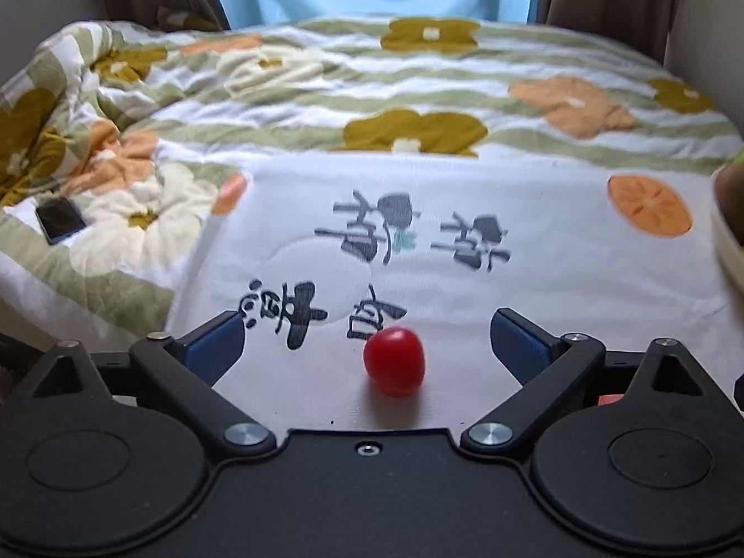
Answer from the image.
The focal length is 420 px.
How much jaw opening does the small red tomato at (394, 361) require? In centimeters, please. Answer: Best guess: 3.0 centimeters.
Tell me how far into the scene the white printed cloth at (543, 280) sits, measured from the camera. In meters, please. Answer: It's about 0.247 meters away.
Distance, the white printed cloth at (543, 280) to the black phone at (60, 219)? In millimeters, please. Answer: They're about 750 millimeters apart.
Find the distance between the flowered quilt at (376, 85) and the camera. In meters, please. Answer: About 0.881 meters from the camera.
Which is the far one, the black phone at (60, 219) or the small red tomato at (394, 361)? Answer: Looks like the black phone.
